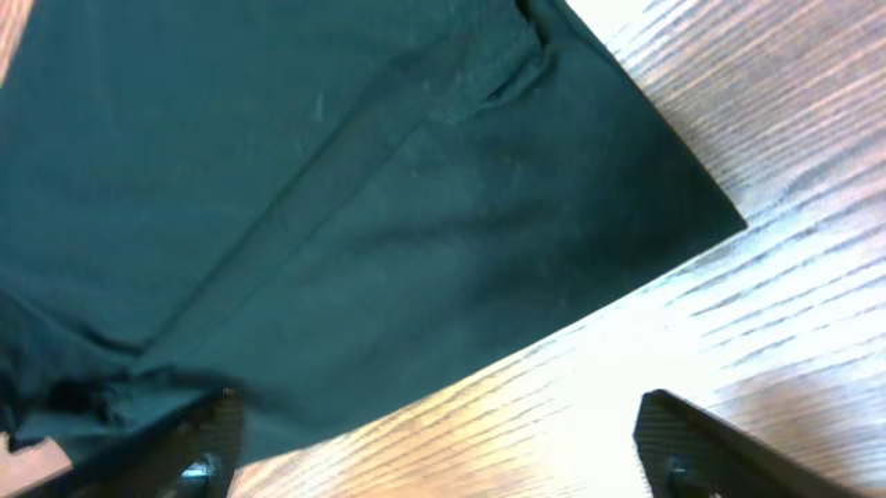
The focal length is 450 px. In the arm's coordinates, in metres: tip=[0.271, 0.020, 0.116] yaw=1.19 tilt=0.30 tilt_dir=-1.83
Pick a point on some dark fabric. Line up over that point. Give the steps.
Dark fabric: pixel (337, 191)
Spot straight below the gripper: (524, 205)
Offset right in the picture ≈ -0.096 m
Offset up in the picture ≈ -0.005 m (measured in the arm's xy plane; from this camera angle, the point appears above the landing spot)
Picture right, in the arm's axes = (cos(yaw), sin(yaw)) = (cos(1.19), sin(1.19)) = (0.372, 0.928)
Picture up, in the arm's axes = (-sin(yaw), cos(yaw)) = (-0.928, 0.372)
Move = offset right × picture right + offset up × picture up = -0.096 × (0.372, 0.928) + (-0.005) × (-0.928, 0.372) = (-0.031, -0.091) m
Goal = tip + move = (0.271, 0.020) + (-0.031, -0.091) = (0.240, -0.071) m
Length of the move = √((-0.031)² + (-0.091)²) = 0.096 m
Already lined up (within 0.02 m)? 0.096 ≥ 0.02, so no
